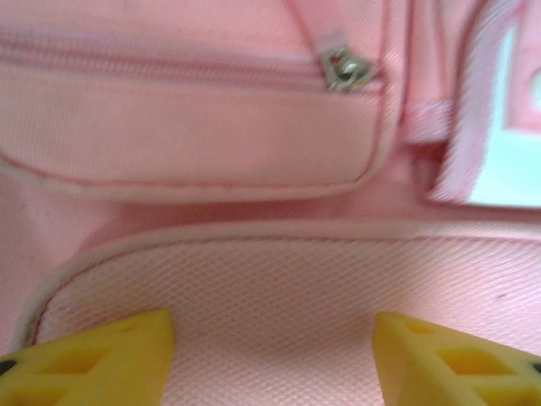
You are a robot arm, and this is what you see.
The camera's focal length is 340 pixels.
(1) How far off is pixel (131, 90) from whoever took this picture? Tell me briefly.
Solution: About 88 millimeters.
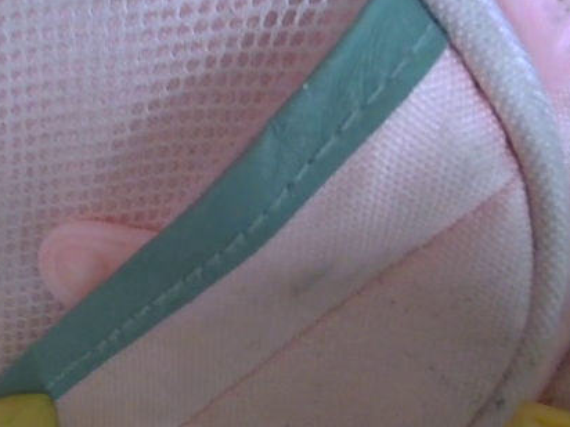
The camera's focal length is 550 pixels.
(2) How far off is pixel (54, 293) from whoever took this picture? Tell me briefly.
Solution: About 82 millimeters.
